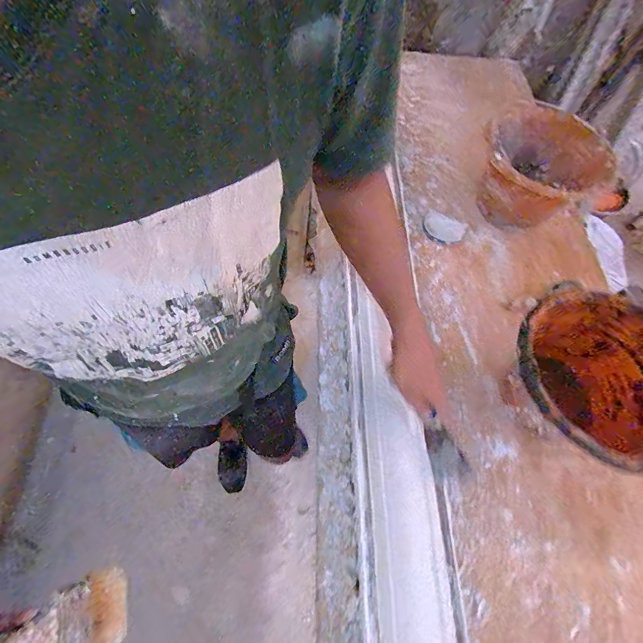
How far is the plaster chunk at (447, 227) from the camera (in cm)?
79.9
